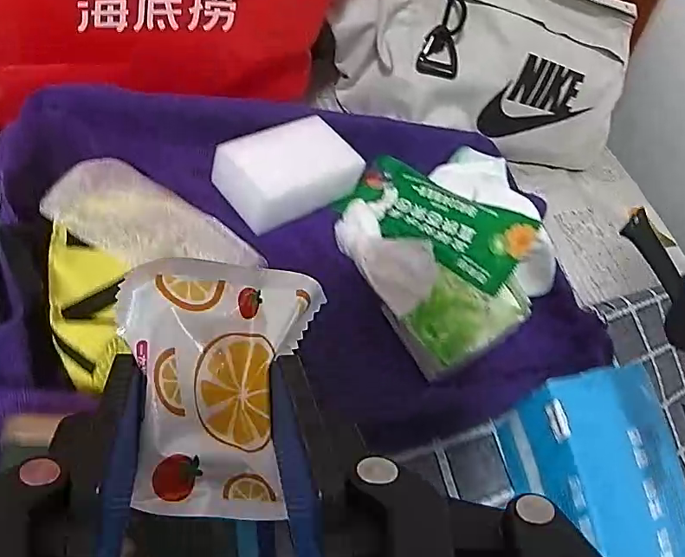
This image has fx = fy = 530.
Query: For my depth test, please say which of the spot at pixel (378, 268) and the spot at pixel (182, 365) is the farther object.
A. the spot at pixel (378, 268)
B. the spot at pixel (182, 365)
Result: A
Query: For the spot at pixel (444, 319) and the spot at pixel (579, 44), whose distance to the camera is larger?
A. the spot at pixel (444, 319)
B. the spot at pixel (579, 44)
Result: B
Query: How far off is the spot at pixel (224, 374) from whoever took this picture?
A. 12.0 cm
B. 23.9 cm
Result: A
